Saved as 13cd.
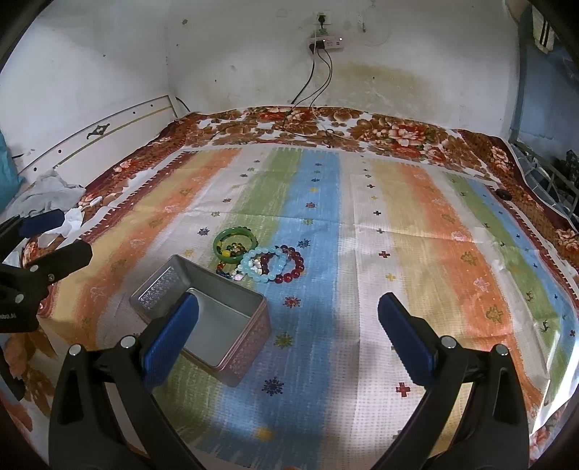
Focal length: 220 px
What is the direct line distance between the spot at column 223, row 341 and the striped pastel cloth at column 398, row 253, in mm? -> Straight line: 308 mm.
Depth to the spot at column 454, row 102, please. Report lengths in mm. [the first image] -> It's 777 mm away.
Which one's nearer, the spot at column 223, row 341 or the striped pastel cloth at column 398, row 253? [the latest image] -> The spot at column 223, row 341.
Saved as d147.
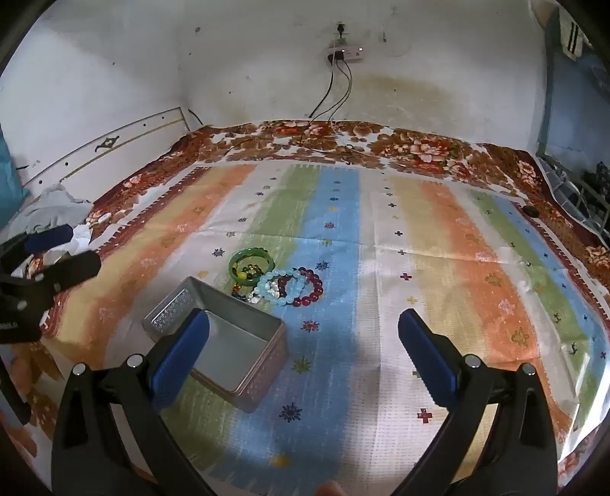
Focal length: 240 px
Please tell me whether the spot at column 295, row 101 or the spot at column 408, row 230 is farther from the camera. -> the spot at column 295, row 101
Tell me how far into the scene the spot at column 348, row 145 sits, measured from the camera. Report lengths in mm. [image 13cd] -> Its depth is about 783 mm.
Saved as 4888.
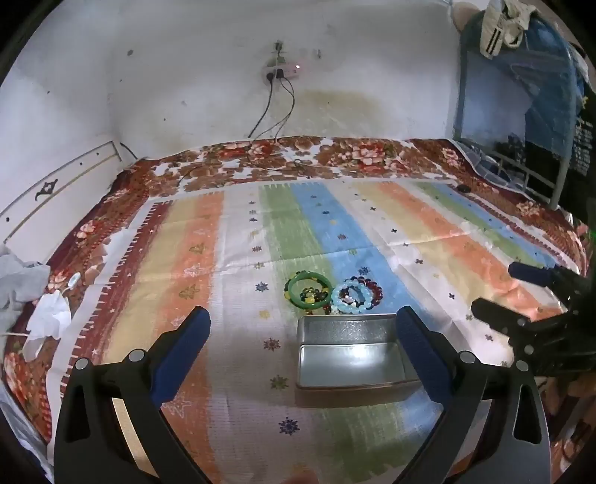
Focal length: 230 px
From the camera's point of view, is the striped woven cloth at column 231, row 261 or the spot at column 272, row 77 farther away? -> The spot at column 272, row 77 lies farther out.
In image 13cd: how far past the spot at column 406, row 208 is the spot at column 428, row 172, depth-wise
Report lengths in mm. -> 169 mm behind.
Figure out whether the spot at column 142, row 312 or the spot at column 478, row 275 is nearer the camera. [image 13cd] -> Pretty sure it's the spot at column 142, row 312.
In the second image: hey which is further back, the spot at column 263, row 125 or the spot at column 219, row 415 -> The spot at column 263, row 125 is more distant.
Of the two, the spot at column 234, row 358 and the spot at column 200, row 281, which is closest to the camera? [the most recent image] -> Going with the spot at column 234, row 358.
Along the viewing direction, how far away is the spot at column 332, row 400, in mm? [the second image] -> That's 206 mm.
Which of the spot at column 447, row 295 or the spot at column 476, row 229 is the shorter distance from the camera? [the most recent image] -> the spot at column 447, row 295
